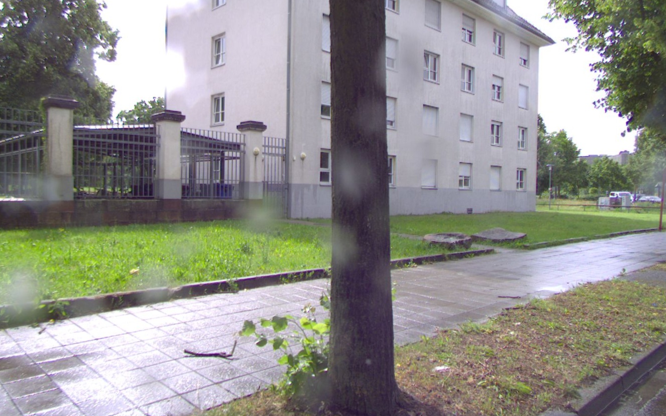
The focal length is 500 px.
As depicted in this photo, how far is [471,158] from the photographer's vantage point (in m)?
29.8

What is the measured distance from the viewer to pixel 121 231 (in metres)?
12.3

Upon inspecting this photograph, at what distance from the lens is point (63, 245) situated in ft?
31.2

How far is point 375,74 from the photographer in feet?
9.79

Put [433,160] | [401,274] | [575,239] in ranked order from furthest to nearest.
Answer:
[433,160] > [575,239] > [401,274]

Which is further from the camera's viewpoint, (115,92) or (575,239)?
(115,92)

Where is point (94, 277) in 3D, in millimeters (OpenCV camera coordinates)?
(-3226, 907, 6410)

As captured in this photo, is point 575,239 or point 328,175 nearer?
point 575,239

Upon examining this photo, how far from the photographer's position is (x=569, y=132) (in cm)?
8214

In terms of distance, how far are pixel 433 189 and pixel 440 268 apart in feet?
59.4

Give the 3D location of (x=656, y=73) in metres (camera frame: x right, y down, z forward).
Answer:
(6.31, -2.55, 10.57)

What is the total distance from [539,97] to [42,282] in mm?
36182

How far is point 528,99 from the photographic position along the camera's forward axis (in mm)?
35377

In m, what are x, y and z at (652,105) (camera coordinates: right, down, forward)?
(6.36, -1.99, 10.79)

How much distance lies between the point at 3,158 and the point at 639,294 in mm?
23374

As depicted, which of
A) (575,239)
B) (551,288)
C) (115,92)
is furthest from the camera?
(115,92)

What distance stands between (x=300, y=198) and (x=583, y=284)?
13.1m

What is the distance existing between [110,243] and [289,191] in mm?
10011

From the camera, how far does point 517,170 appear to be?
34107mm

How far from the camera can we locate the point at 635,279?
29.0 ft

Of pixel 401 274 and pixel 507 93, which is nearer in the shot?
pixel 401 274

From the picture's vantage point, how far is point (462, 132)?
29099mm

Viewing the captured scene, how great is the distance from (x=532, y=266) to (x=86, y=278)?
7823 mm
